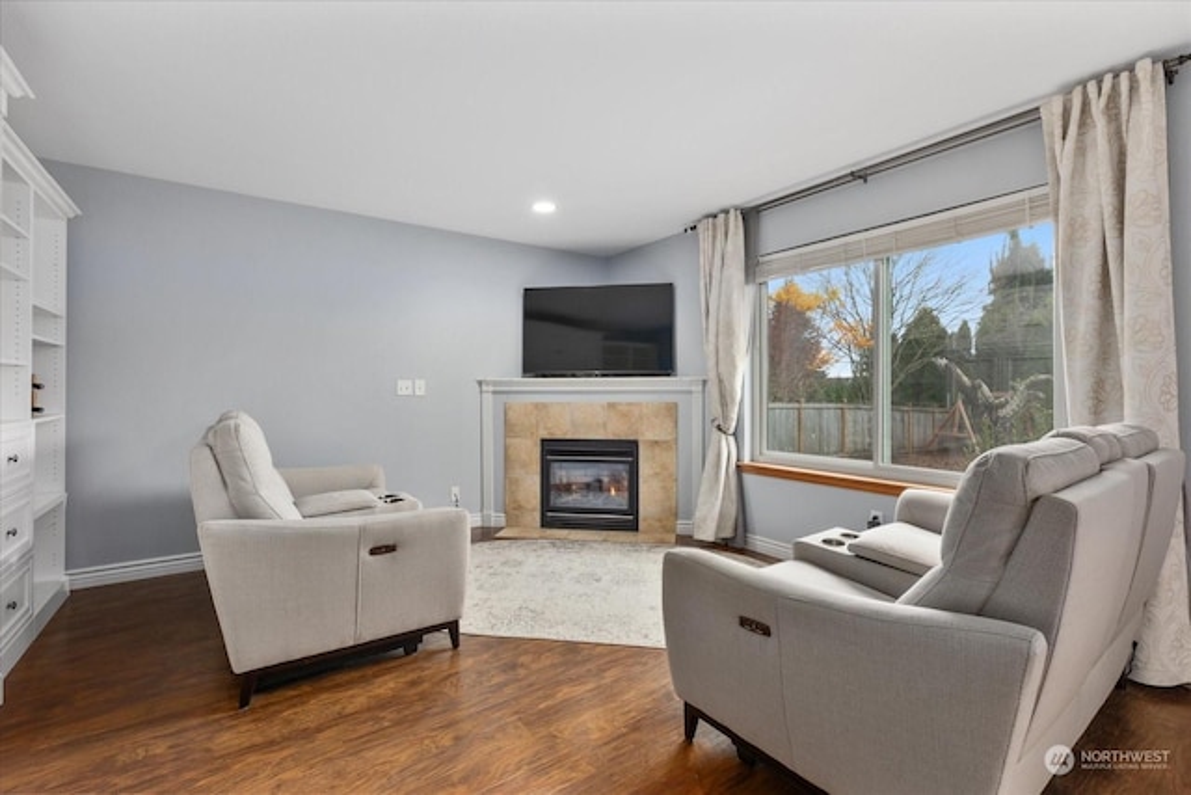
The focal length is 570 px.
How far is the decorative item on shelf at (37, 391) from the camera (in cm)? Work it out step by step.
Edges: (35, 373), (35, 415)
Physical span ≈ 20.7 cm
Apparent span = 415 - 373 = 42 px
Depth = focal length * physical span / apparent span = 570 * 20.7 / 42 = 280.9 cm
